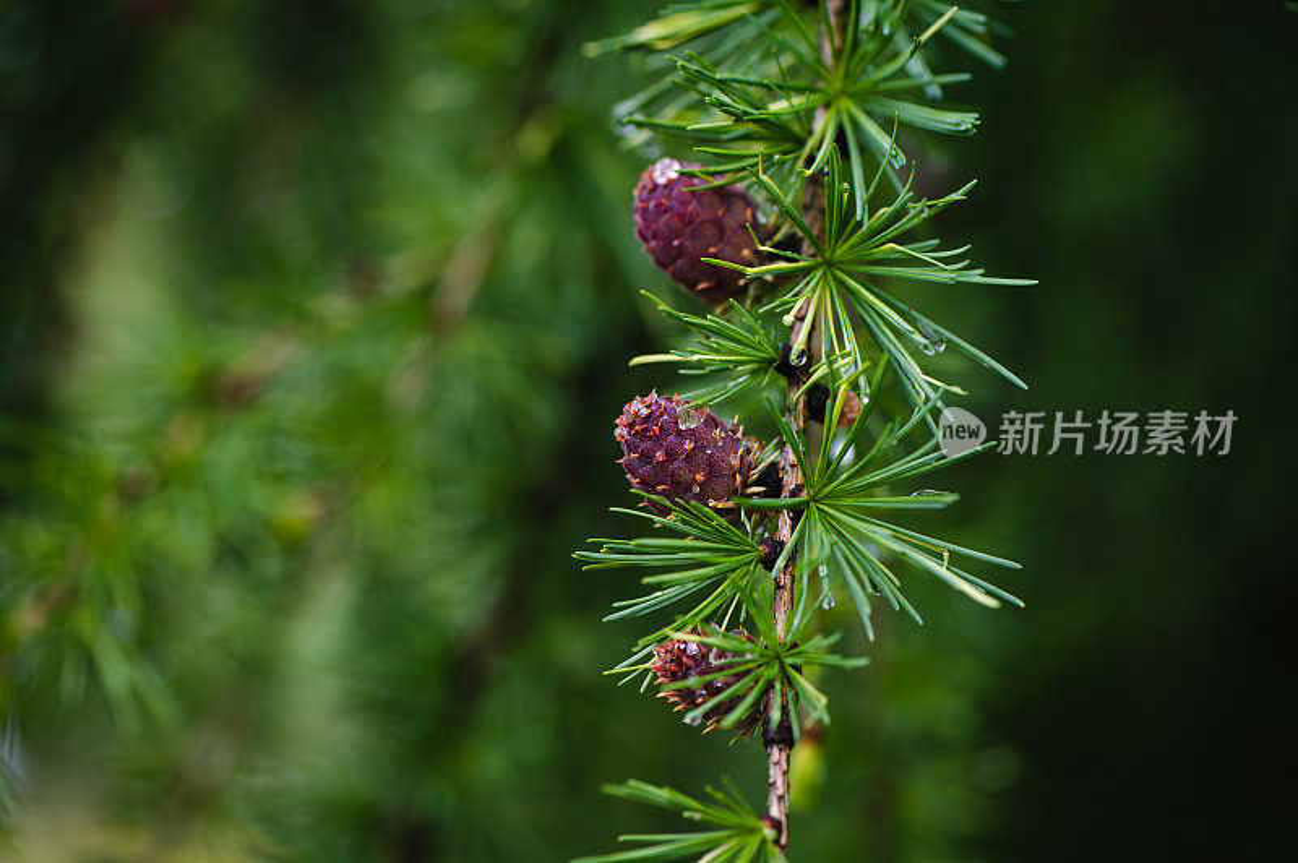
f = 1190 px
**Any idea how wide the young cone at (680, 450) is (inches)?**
0.6 in

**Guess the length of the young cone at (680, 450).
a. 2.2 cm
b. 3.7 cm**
a

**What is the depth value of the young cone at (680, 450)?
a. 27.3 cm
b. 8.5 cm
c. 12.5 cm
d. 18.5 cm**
d

